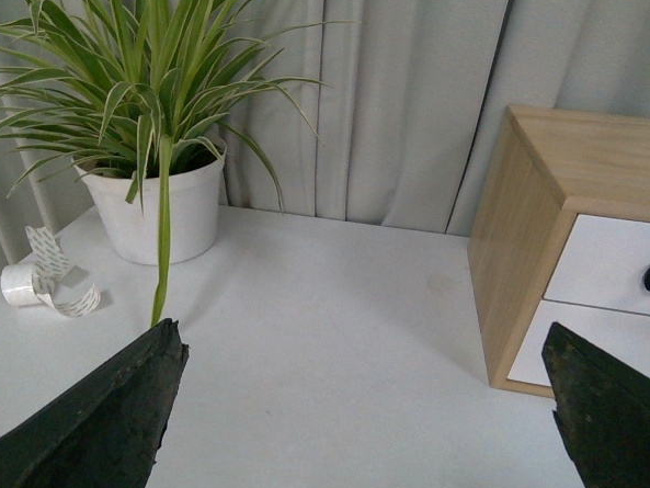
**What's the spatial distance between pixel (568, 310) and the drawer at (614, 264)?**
About 52 millimetres.

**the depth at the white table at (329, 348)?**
About 466 millimetres.

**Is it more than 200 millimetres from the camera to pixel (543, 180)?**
Yes.

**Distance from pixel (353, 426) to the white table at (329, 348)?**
About 96 millimetres.

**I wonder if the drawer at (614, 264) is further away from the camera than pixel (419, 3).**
No.

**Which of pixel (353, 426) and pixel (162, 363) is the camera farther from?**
Pixel (353, 426).

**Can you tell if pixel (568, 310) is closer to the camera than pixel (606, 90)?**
Yes.

